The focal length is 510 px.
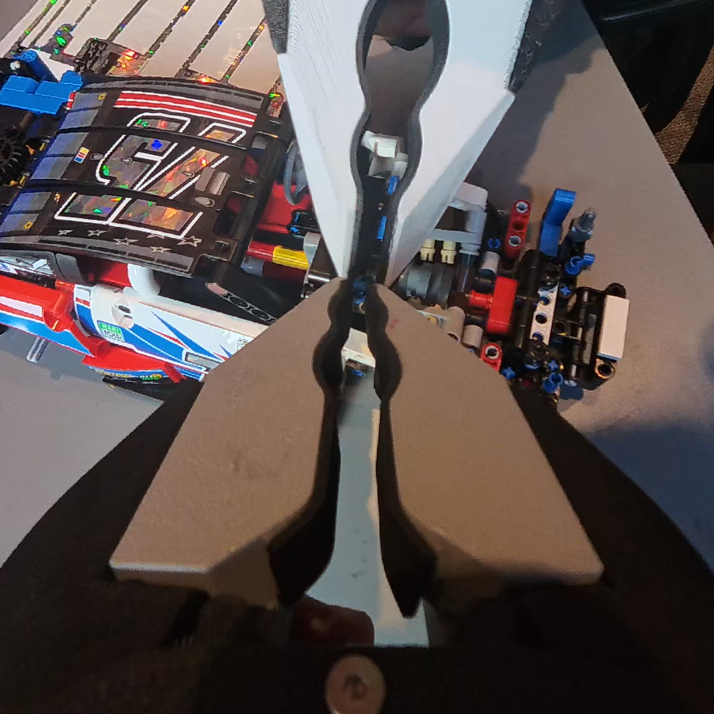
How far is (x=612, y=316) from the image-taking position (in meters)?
0.18

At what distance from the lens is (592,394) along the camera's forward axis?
204mm

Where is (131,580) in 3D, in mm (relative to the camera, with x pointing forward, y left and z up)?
(65, 28, -28)

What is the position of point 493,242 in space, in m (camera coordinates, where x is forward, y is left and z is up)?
(0.200, -0.055, 0.046)

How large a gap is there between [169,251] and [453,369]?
10.3 centimetres

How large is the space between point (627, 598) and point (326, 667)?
3.7 centimetres

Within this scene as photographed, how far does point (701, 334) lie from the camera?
20.9 centimetres

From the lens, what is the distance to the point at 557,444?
0.271 ft

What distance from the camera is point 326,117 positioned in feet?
0.44

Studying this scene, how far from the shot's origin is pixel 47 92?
214 millimetres

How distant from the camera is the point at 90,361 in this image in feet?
0.64

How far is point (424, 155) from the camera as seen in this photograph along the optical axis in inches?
5.39

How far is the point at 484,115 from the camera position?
0.13 m

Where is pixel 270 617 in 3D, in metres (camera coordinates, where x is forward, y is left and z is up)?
(0.063, 0.010, -0.031)
